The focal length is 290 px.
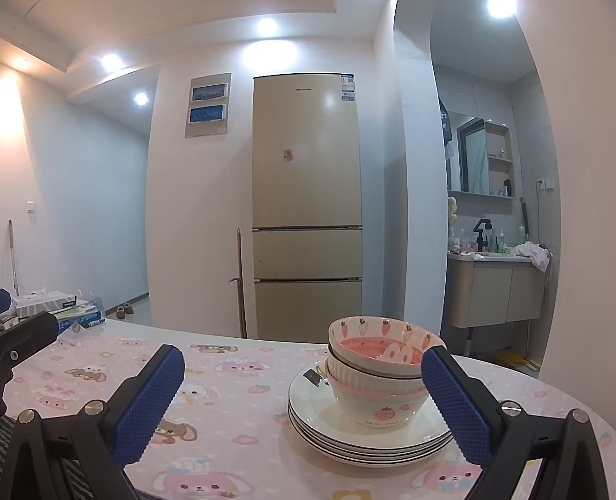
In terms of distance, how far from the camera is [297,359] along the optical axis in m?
0.487

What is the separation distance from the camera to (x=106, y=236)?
2.740 metres

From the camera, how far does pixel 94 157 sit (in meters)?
2.429

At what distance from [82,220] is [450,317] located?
11.222ft

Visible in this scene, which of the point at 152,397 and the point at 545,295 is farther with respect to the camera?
the point at 545,295

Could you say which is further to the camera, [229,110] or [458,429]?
[229,110]

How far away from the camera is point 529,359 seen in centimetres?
160.4

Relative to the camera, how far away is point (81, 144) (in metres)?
2.181

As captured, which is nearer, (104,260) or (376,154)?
(376,154)

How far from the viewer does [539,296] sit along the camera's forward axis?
1.429 metres

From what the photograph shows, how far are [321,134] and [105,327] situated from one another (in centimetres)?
120.8

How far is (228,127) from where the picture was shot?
1.804m

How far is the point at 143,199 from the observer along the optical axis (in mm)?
3493

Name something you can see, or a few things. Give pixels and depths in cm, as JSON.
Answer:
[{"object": "bathroom vanity", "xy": [494, 290], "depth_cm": 141.8}, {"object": "pink cartoon tablecloth", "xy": [230, 397], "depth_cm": 34.9}, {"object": "uppermost bowl", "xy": [378, 346], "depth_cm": 32.2}]

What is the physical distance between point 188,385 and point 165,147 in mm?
1943

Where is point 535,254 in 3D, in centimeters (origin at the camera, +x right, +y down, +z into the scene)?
(145.3, 0.5, 139.8)

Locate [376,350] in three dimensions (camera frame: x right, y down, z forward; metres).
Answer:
(0.083, 0.120, 0.321)

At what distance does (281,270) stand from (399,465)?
1.166 m
